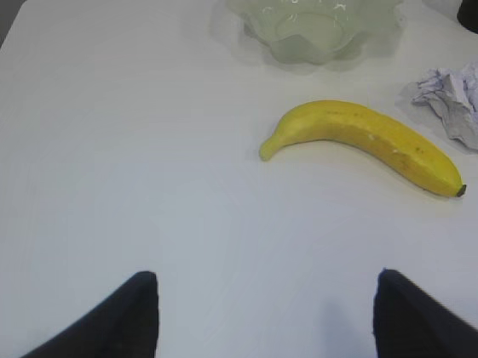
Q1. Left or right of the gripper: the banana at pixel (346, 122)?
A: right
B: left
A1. A

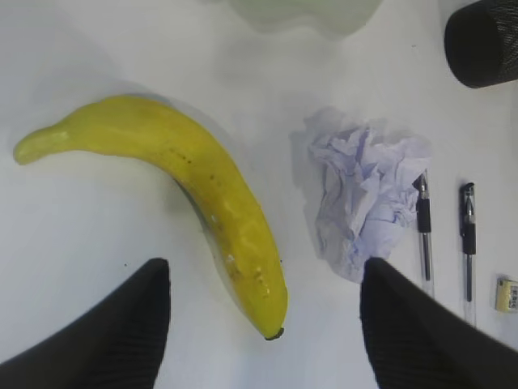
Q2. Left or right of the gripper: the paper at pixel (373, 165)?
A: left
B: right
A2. B

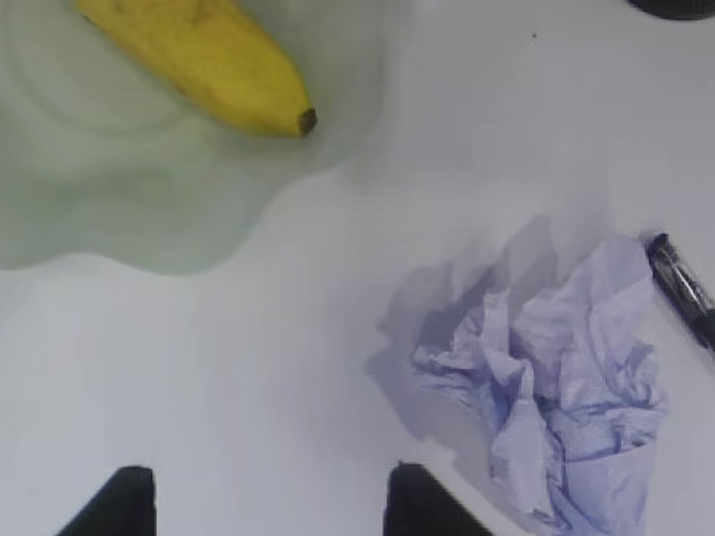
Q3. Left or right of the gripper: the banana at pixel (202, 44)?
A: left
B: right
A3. A

